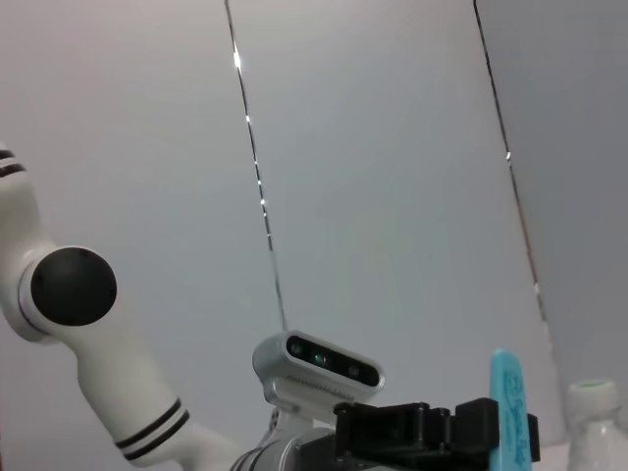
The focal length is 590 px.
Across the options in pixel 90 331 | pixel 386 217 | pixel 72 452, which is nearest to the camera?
pixel 90 331

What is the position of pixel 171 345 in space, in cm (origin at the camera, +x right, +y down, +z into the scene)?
(-20.8, 15.1, 83.1)

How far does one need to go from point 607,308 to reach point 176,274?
584mm

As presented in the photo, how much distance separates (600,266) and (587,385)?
0.406 meters

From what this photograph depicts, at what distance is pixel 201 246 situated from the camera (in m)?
0.852

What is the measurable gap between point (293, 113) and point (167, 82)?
0.188m

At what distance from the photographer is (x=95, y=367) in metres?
0.451

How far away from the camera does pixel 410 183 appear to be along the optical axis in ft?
3.011

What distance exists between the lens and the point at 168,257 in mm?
842

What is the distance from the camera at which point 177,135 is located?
862 millimetres

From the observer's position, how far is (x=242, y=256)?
861 mm

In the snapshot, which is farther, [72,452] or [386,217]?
[386,217]

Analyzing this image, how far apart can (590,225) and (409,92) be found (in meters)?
0.334

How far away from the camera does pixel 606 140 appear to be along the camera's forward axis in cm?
73.1

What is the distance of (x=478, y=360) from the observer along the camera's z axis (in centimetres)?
90.5

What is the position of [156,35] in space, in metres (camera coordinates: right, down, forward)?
(-0.239, -0.294, 0.873)

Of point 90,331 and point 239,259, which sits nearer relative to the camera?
point 90,331

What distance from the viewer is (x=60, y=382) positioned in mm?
798

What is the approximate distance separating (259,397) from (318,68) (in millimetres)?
499

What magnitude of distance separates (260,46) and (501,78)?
1.234 ft

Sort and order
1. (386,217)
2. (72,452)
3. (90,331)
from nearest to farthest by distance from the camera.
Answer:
(90,331) → (72,452) → (386,217)

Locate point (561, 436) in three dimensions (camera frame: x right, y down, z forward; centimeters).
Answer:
(36.6, 30.3, 91.2)

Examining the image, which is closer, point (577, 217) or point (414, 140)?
point (577, 217)
